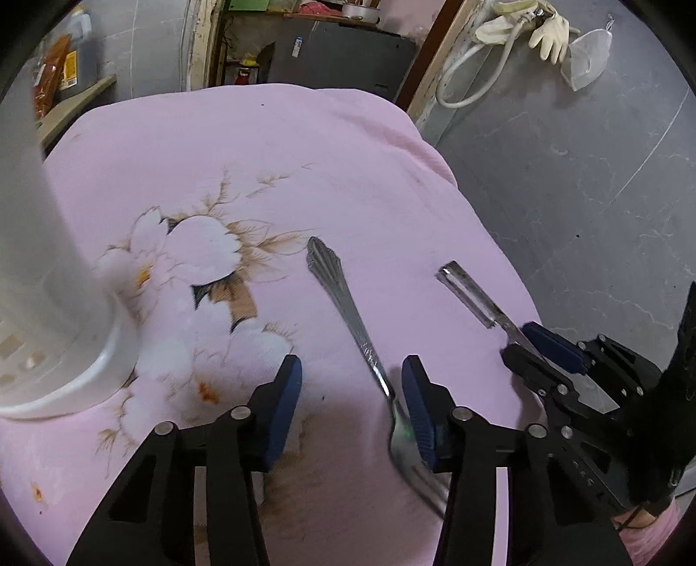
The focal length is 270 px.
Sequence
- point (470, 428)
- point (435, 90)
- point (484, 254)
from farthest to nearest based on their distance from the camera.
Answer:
point (435, 90) > point (484, 254) > point (470, 428)

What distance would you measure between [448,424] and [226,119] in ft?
0.96

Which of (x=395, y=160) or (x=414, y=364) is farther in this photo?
(x=395, y=160)

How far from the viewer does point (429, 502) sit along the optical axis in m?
0.10

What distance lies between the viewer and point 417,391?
9.4 cm

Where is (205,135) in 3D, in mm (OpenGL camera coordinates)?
(-130, 143, -184)

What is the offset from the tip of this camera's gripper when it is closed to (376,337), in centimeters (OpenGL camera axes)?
(1.5, 1.1, -1.1)

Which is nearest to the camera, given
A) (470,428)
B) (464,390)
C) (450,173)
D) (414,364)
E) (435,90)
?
(470,428)

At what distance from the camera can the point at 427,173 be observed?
0.810 ft

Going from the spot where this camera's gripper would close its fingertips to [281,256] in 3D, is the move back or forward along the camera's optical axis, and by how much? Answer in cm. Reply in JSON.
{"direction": "forward", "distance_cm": 2.1}

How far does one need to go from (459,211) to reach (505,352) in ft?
0.46

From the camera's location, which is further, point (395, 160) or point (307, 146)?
point (395, 160)

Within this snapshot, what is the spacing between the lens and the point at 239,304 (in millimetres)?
128

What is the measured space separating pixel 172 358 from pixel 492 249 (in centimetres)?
25.1

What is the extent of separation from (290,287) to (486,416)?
0.449ft

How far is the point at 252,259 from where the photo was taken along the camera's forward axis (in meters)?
0.14

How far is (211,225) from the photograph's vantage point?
0.14 meters

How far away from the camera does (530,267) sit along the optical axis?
63.1cm

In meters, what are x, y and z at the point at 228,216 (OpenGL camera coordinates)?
(-0.076, 0.048, -0.151)

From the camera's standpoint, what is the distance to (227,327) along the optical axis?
0.388 ft

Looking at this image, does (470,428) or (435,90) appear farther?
(435,90)

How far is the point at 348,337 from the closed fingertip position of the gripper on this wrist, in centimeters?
1.4

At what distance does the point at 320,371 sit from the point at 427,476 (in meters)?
0.08

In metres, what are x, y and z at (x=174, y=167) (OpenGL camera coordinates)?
(-0.135, 0.097, -0.156)

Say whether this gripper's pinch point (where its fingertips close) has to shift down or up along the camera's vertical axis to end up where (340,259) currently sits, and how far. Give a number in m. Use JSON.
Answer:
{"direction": "up", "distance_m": 0.056}

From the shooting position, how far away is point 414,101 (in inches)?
28.74

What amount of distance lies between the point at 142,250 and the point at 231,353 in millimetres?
85
